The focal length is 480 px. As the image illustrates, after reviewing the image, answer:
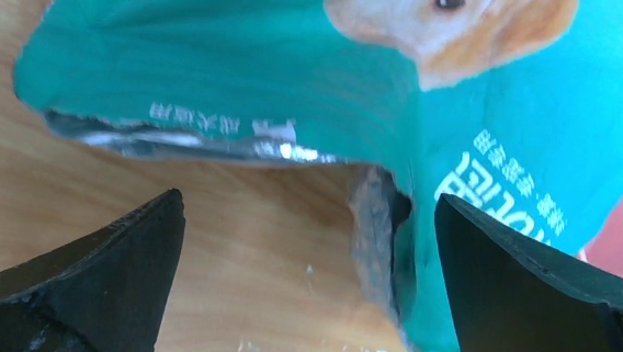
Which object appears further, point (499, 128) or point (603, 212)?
point (603, 212)

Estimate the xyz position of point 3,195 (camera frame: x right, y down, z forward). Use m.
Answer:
(-0.091, 0.006, 0.140)

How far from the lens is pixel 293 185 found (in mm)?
202

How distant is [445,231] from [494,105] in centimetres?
5.1

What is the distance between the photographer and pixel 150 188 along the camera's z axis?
6.52 inches

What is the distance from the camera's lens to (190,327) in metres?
0.18

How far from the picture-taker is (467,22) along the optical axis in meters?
0.15

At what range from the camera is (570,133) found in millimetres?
170

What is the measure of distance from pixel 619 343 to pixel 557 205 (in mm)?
124

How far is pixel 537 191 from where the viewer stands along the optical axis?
0.17 metres

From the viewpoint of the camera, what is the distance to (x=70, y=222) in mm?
152

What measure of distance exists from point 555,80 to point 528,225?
0.174ft

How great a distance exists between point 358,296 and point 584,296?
0.16m

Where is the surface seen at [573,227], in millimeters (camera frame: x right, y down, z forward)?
(101, 20, 183)

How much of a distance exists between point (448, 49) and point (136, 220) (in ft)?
0.35

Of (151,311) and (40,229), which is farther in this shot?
(40,229)

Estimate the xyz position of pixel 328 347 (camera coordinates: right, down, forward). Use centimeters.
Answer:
(0.8, 7.9, 22.3)

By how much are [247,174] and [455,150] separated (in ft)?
0.26

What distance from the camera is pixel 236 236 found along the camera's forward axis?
0.19m

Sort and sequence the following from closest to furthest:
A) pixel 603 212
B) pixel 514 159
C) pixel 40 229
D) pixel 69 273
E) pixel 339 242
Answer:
pixel 69 273
pixel 40 229
pixel 514 159
pixel 603 212
pixel 339 242

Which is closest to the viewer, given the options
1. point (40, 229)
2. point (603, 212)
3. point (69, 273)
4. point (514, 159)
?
point (69, 273)

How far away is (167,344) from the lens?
0.578ft
